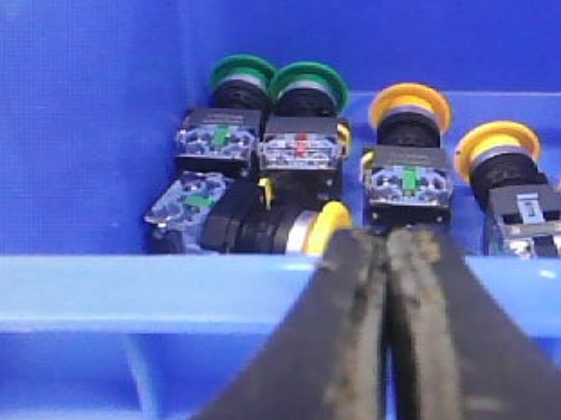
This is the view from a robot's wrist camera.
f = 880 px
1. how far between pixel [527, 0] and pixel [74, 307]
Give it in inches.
13.5 inches
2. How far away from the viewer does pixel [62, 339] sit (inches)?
5.9 inches
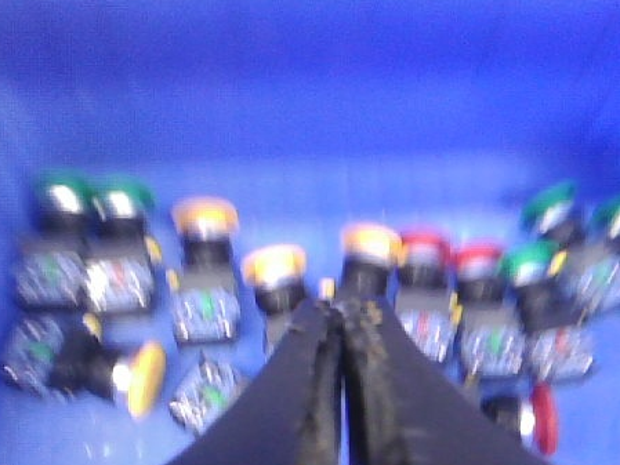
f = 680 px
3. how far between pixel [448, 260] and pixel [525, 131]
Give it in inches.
3.9 inches
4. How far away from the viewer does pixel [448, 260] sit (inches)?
17.2 inches
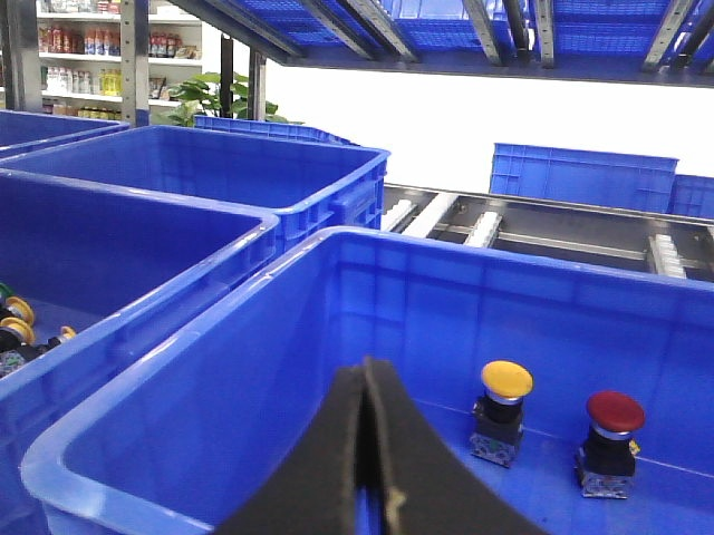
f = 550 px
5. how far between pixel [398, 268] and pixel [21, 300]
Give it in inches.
17.0 inches
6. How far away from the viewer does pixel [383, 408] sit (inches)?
3.6 inches
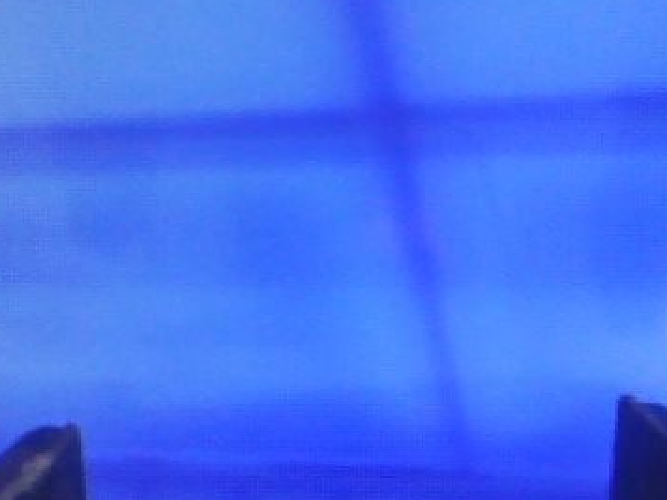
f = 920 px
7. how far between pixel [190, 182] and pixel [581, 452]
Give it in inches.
4.1 inches
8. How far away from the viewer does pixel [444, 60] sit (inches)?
3.0 inches
